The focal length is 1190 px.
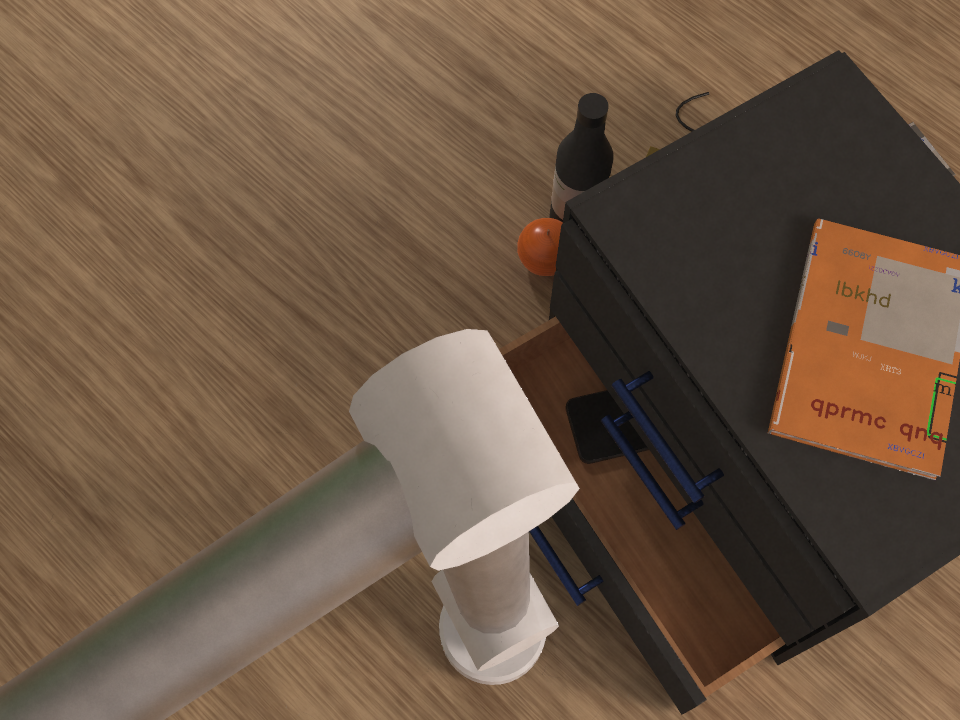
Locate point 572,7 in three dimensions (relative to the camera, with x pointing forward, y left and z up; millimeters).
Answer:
(1495, -116, 443)

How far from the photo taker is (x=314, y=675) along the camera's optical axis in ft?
3.92

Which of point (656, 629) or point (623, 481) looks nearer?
point (656, 629)

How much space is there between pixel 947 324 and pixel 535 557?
475 millimetres

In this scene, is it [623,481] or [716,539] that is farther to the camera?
[623,481]

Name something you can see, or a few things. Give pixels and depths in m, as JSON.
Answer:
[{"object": "book", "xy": [872, 350], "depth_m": 0.990}]

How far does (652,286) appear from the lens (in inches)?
40.28

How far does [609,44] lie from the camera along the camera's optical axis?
147.5 cm

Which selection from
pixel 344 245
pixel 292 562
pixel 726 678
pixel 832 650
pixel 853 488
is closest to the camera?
pixel 292 562

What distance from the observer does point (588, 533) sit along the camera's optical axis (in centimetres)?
115.3

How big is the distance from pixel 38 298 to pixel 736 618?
0.84m

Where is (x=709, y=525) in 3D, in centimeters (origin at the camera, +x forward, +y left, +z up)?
(112.4, -21.7, -15.6)

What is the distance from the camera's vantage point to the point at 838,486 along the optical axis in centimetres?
95.9

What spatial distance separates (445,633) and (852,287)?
0.51m

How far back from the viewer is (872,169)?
1.07 metres

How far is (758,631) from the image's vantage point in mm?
1202

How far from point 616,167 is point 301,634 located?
64.4 centimetres

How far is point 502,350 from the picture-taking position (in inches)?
48.79
